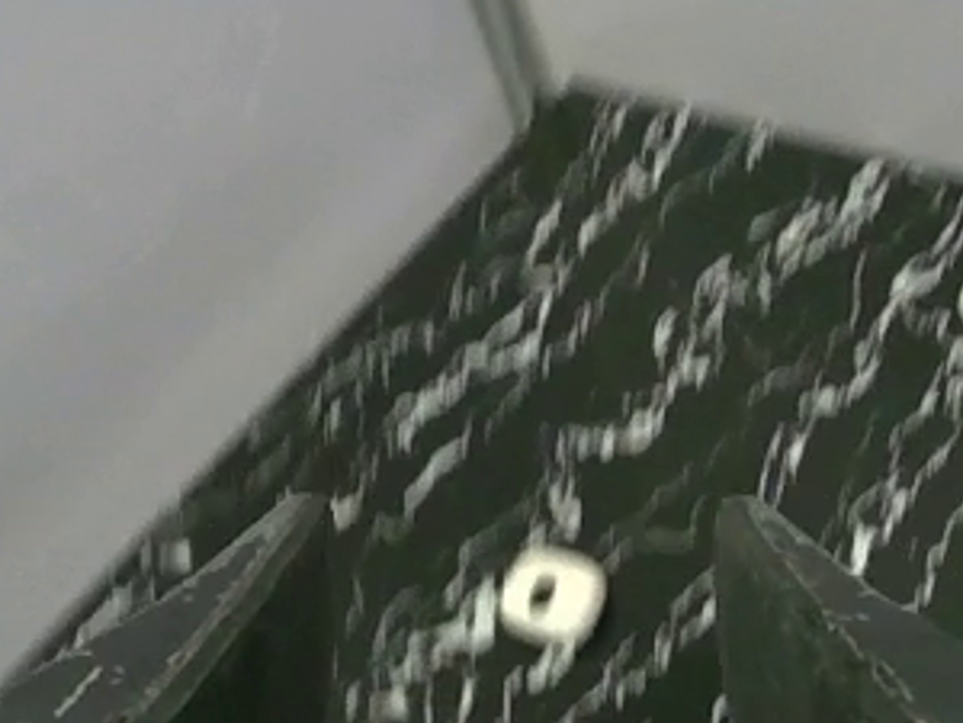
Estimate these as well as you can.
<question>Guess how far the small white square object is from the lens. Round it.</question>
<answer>26 inches or so.</answer>
